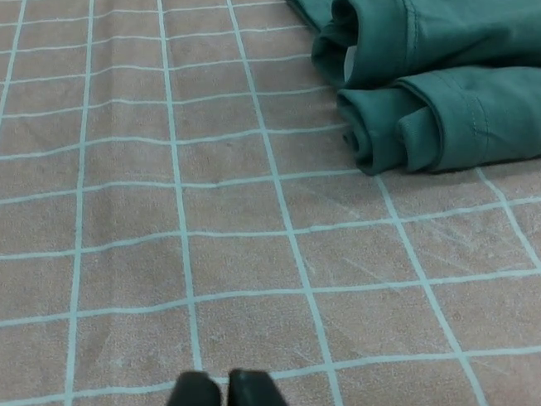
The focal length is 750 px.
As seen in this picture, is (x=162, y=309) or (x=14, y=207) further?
(x=14, y=207)

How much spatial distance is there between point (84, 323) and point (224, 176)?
110 millimetres

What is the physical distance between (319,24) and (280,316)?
0.239m

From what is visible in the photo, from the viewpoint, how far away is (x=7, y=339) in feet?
0.928

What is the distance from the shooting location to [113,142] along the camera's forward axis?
38.4cm

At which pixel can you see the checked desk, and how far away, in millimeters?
(7,220), 338 millimeters

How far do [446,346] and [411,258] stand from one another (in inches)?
1.93

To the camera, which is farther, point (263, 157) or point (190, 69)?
point (190, 69)

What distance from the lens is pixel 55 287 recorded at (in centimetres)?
30.5

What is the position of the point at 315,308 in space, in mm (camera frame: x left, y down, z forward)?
(-18, 42, 296)

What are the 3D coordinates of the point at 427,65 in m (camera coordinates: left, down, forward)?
(-0.079, -0.070, 0.392)

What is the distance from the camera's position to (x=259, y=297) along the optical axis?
30.0cm

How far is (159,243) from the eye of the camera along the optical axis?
0.325 m

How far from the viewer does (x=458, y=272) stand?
1.028 feet

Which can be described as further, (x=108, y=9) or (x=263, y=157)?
(x=108, y=9)

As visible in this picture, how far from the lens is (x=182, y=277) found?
1.013 ft

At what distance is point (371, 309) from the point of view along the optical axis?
0.971 feet

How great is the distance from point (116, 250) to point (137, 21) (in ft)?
0.734
